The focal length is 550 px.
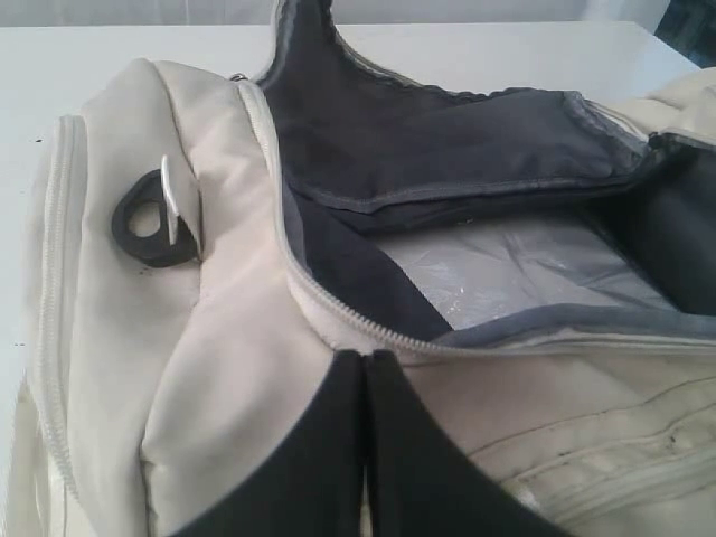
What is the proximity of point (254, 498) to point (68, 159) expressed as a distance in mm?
186

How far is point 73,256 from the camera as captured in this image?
0.185 m

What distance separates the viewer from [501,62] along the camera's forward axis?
67.5 cm

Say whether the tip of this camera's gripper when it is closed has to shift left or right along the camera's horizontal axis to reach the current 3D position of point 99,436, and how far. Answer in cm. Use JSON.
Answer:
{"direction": "left", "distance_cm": 6.9}

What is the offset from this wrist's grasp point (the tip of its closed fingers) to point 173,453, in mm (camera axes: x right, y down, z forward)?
(-46, 19, 15)

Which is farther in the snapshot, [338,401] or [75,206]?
[75,206]

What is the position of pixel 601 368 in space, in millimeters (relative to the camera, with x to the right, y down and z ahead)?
(89, 46, 202)

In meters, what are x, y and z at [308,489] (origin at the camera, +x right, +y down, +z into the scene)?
(-0.006, 0.030, 0.068)

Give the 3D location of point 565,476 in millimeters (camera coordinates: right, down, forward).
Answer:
(68, 75, 180)

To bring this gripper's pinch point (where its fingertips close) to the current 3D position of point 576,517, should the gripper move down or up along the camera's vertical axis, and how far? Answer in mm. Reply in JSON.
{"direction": "down", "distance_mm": 54}

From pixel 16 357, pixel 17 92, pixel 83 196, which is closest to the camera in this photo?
pixel 83 196

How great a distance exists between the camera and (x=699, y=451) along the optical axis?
0.657ft

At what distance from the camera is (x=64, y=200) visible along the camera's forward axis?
0.198 m

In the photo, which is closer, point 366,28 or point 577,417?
point 577,417

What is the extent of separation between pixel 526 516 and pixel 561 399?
0.140 m

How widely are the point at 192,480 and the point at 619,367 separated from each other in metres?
0.157

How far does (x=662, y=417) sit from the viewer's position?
0.209 meters

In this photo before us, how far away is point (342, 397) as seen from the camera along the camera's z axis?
93 millimetres

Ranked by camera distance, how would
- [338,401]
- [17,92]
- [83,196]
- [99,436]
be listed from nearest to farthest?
[338,401] → [99,436] → [83,196] → [17,92]

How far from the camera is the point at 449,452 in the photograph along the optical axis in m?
0.078

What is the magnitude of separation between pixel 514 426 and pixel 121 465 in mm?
120

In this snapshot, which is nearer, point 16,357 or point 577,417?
point 577,417

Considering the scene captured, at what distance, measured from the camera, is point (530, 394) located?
0.186m

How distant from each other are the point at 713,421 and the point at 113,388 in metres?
0.217

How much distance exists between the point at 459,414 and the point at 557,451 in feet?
0.125

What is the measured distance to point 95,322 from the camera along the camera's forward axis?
0.167 m

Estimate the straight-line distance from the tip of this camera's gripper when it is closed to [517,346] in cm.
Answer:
7.2
